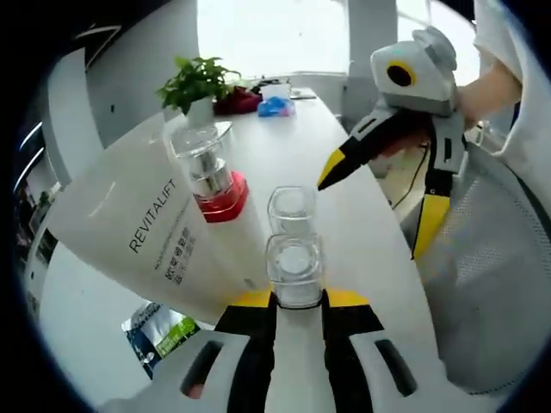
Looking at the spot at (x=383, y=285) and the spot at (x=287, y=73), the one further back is the spot at (x=287, y=73).
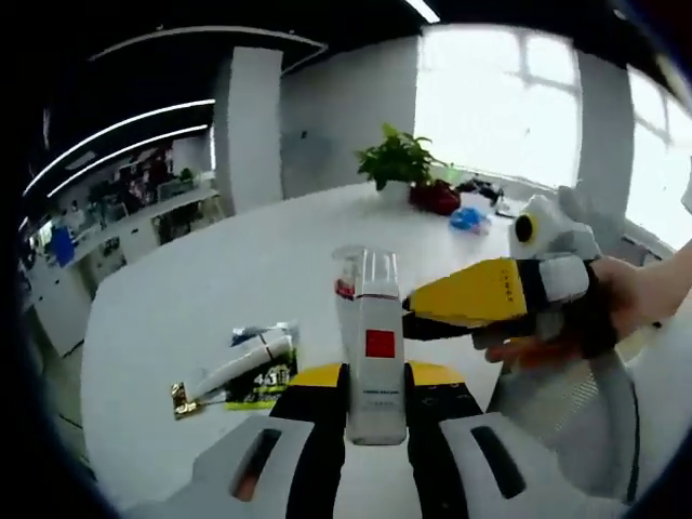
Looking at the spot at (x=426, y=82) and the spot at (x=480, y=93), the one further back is the spot at (x=426, y=82).
